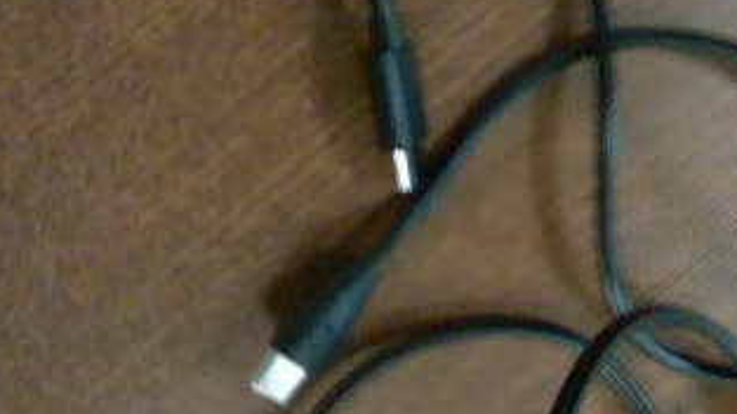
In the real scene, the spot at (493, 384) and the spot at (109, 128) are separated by eight centimetres, point to point.
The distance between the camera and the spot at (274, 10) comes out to thirteen centimetres.
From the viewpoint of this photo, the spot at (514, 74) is thirteen centimetres away.
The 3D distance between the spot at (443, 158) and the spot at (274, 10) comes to four centimetres.
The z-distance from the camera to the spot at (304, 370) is fourteen centimetres.
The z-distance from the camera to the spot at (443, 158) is fourteen centimetres.
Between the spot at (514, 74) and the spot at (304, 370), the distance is six centimetres.
